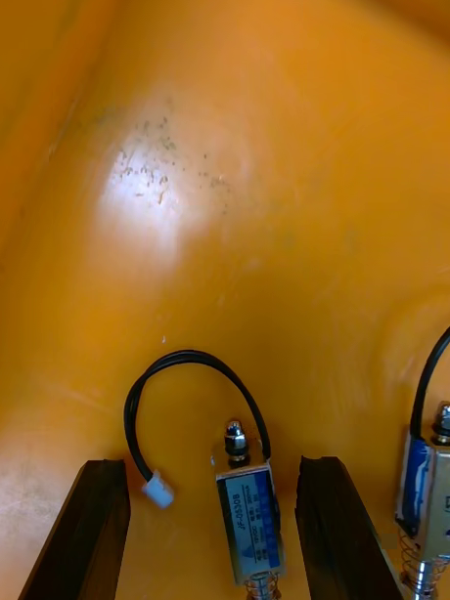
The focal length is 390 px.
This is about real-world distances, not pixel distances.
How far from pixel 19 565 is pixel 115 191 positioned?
0.11m

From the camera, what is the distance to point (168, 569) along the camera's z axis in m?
0.11

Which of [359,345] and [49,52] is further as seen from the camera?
[359,345]

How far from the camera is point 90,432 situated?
0.11 metres

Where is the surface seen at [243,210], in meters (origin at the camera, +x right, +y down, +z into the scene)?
(0.005, -0.024, 0.104)

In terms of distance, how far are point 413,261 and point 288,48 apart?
2.66 inches

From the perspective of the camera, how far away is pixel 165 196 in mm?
102

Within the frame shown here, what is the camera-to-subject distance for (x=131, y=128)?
0.330 ft

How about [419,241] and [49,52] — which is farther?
[419,241]

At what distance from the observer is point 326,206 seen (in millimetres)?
105

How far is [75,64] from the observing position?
96 millimetres

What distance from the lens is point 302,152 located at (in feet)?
0.34

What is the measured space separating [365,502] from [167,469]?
0.06 metres

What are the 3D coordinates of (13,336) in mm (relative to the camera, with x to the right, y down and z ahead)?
(-58, 10, 103)

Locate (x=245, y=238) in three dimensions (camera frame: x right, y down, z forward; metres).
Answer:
(0.005, -0.017, 0.105)

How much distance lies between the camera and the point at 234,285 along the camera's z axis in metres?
0.10

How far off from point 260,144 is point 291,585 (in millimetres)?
127

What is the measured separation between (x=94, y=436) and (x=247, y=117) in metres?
0.10

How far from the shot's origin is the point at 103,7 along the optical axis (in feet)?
0.31

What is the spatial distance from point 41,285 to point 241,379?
0.197 feet
